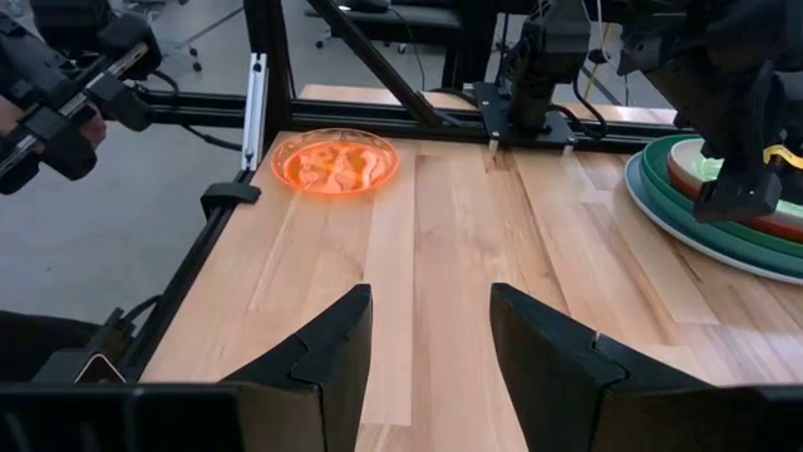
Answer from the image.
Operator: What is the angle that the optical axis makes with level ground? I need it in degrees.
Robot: 40
